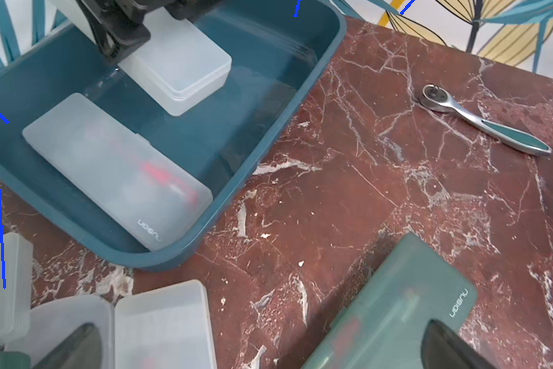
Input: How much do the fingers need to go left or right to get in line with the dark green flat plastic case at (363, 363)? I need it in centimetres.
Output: right 7.6 centimetres
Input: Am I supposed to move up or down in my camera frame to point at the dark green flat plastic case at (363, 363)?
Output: down
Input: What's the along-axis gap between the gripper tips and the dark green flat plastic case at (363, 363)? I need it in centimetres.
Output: 8.3 centimetres
